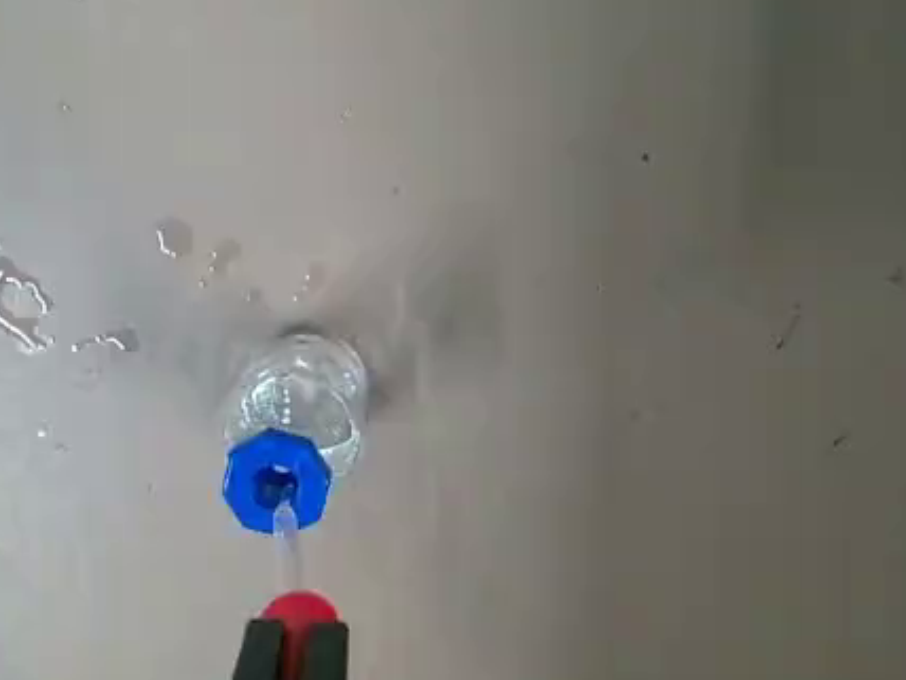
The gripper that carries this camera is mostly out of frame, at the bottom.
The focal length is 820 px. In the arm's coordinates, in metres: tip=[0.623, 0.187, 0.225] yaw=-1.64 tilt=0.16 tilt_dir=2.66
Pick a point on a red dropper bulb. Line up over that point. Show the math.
Red dropper bulb: at (293, 609)
Where the gripper would land: (351, 406)
Offset right in the image ≈ -0.002 m
Offset up in the image ≈ 0.009 m (measured in the arm's xy plane; from this camera angle, the point appears below the landing spot)
Image right, in the arm's axes = (cos(yaw), sin(yaw)) = (cos(-1.64), sin(-1.64)) = (-0.069, -0.998)
Image up, in the arm's axes = (-sin(yaw), cos(yaw)) = (0.998, -0.069)
Move = offset right × image right + offset up × image up = -0.002 × (-0.069, -0.998) + 0.009 × (0.998, -0.069) = (0.009, 0.001) m
New position = tip + move = (0.623, 0.187) + (0.009, 0.001) = (0.632, 0.188) m
Length of the move = √(0.009² + 0.001²) = 0.009 m
Already lined up (within 0.02 m)? 0.009 < 0.02, so yes
